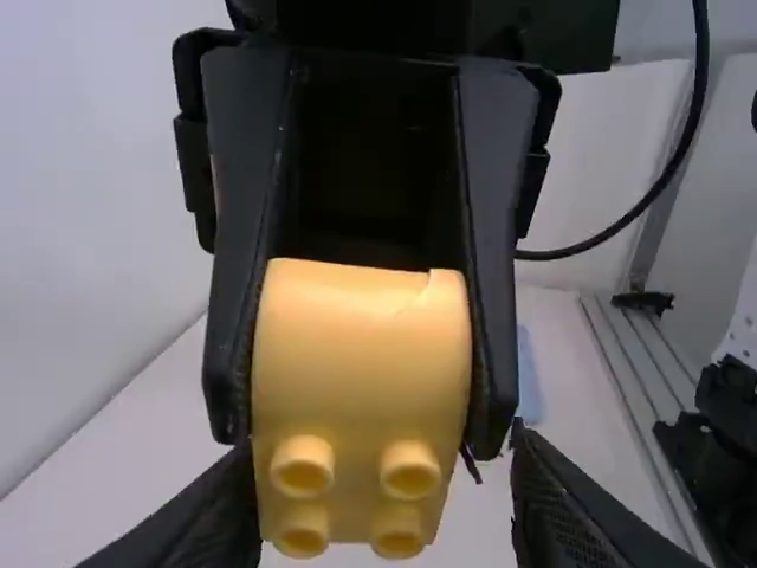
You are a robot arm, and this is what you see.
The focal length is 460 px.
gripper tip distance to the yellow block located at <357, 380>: 1.5in
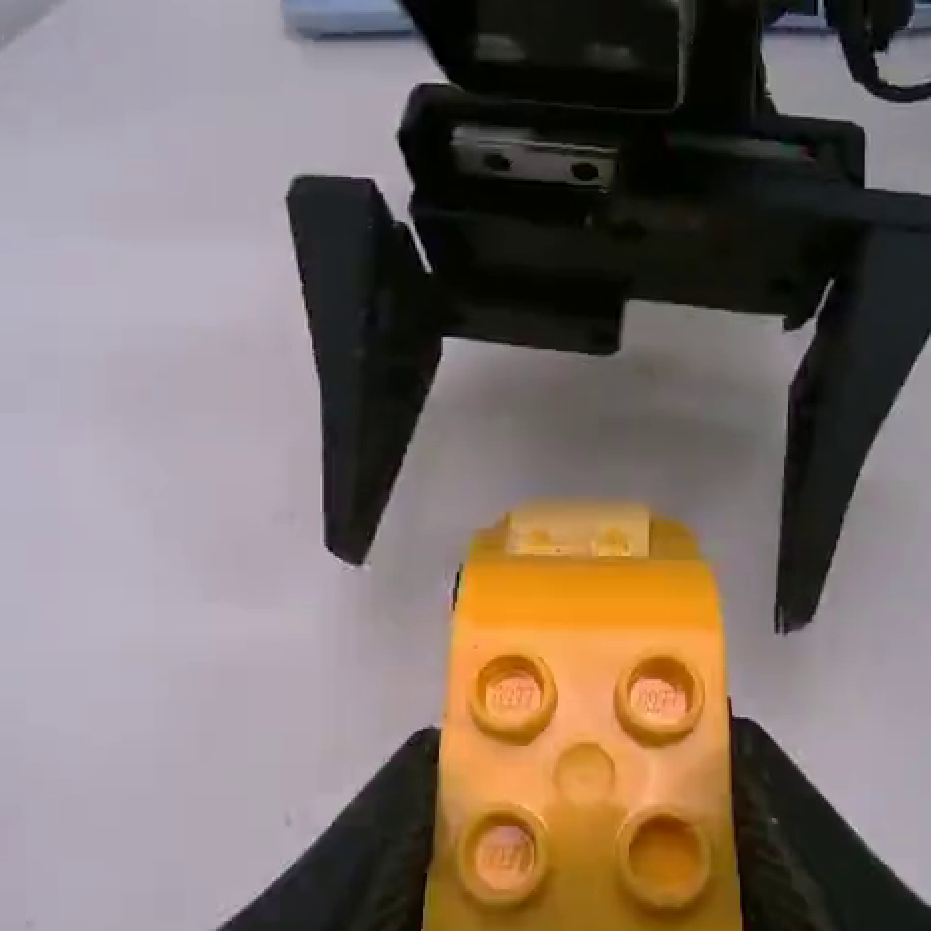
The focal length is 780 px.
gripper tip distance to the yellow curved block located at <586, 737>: 0.4in
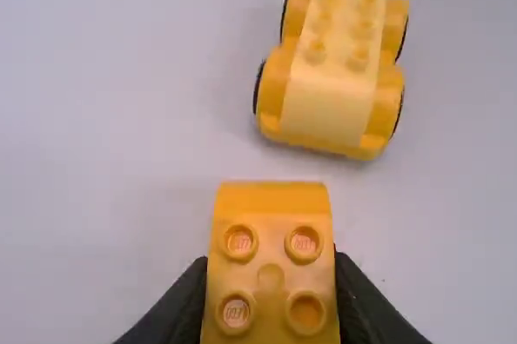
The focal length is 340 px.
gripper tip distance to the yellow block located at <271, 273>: 0.4in
